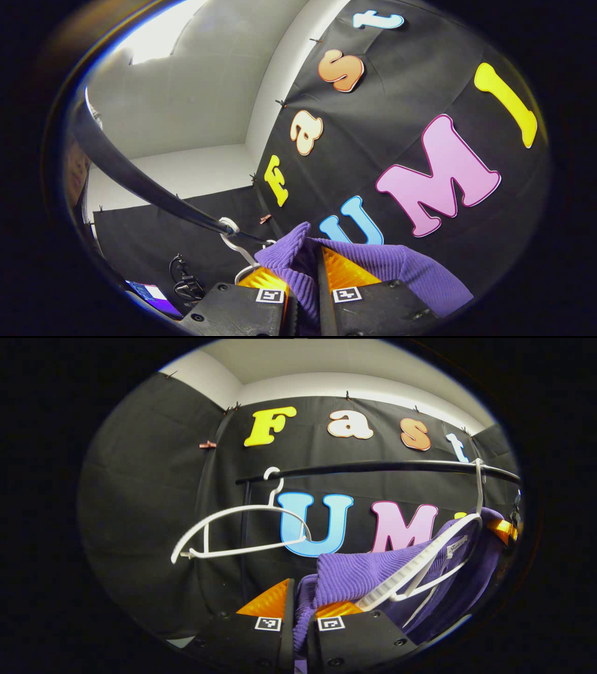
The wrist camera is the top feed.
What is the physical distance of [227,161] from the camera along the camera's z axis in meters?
2.394

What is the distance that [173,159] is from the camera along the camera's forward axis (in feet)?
6.980

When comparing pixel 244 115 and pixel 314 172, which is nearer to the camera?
pixel 314 172

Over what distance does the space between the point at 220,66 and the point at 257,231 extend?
207.0 cm

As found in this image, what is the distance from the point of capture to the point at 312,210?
2.593ft

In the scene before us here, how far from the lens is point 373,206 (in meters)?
0.510

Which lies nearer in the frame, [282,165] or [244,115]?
[282,165]

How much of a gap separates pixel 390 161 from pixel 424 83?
312 millimetres

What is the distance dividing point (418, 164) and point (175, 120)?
8.477ft

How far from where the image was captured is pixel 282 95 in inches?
60.12

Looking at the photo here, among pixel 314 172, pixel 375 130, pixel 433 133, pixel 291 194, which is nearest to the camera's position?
pixel 433 133

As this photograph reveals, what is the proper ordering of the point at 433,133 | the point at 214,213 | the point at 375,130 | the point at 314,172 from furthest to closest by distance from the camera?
the point at 214,213, the point at 314,172, the point at 375,130, the point at 433,133

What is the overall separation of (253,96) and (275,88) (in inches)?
26.29

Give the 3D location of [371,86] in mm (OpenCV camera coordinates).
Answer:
(255, -329, 468)

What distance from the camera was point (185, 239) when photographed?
3.116 ft

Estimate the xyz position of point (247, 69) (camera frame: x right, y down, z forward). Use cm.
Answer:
(-69.3, -145.6, 168.4)

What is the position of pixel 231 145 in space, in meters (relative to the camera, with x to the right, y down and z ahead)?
(-1.170, -0.442, 2.651)

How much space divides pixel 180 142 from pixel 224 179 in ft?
3.540

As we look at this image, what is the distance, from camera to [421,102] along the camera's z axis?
1.107 ft

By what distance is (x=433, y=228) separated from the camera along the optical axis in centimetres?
32.7

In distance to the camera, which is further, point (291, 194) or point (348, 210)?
point (291, 194)

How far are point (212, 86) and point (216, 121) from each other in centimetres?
69.1

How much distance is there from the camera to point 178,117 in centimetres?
171.7
